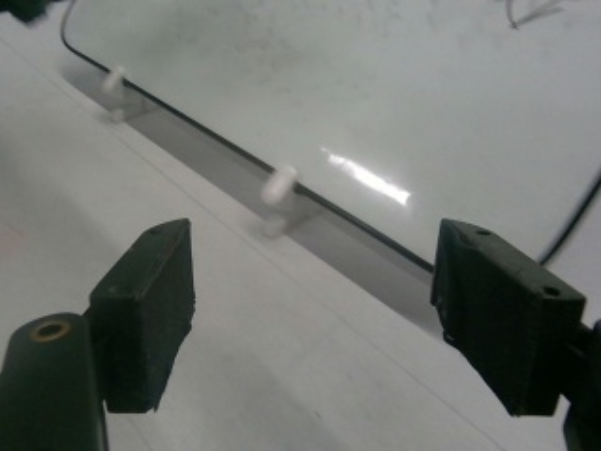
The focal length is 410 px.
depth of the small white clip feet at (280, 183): 20.3 centimeters.
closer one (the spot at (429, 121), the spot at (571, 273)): The spot at (429, 121).
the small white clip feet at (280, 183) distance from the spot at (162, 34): 16.0 centimeters.
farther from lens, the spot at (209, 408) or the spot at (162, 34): The spot at (162, 34).
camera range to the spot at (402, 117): 19.4 centimeters.
